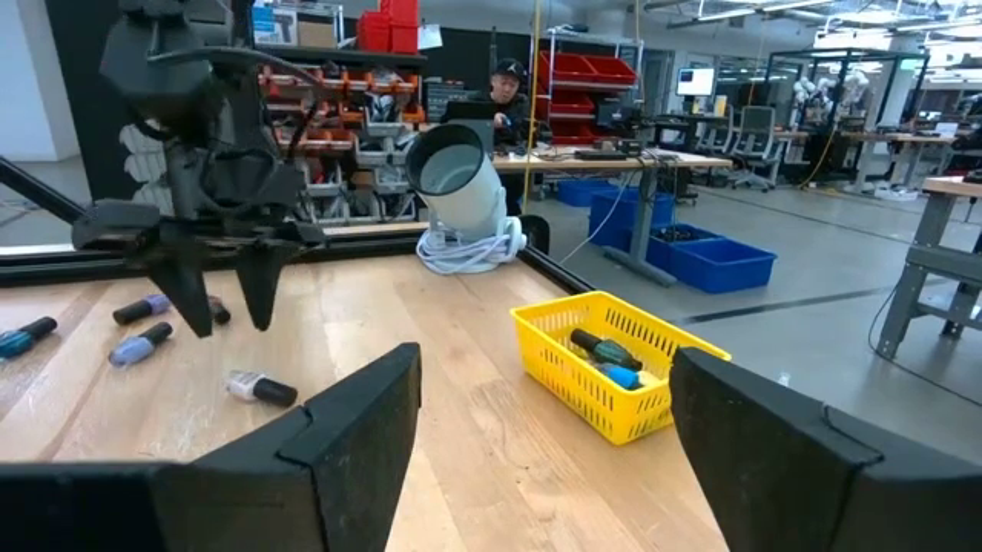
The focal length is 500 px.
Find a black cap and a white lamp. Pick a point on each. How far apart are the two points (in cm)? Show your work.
Black cap: at (270, 391), depth ≈ 39.0 cm
White lamp: at (471, 239), depth ≈ 69.9 cm
Difference in the image plane ≈ 20.4 cm
Depth difference = 69.9 − 39.0 = 30.9 cm
Total distance = √(difference in the image plane² + depth difference²) = √(20.4² + 30.9²) = 37.0 cm
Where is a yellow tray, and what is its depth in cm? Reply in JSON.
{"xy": [625, 413], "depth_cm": 34.3}
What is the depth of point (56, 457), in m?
0.33
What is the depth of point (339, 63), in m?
2.09
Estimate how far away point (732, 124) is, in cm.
495.0
